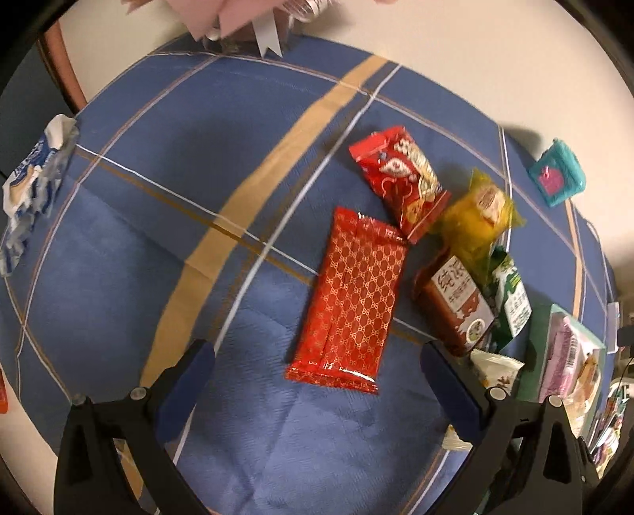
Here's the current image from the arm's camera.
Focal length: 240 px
1. How far is it from the spot at pixel (451, 370) over to the spot at pixel (389, 472), in mm?
about 121 mm
2. Could you work out the distance between the spot at pixel (426, 86) and the spot at pixel (232, 130), in mm?
about 284 mm
3. Which is closer to the camera if you compare the spot at pixel (435, 436) and the spot at pixel (451, 370)?
the spot at pixel (451, 370)
4. Depth estimate for the spot at pixel (302, 438), please. (in mm)
about 132 mm
5. Next: the spot at pixel (232, 130) or the spot at pixel (426, 86), which is closer to the camera?
the spot at pixel (232, 130)
6. The spot at pixel (419, 222) is how far from the camera, in mm?
about 167 mm
7. How much distance separates the camera from the spot at pixel (389, 472), in mm?
about 130 mm
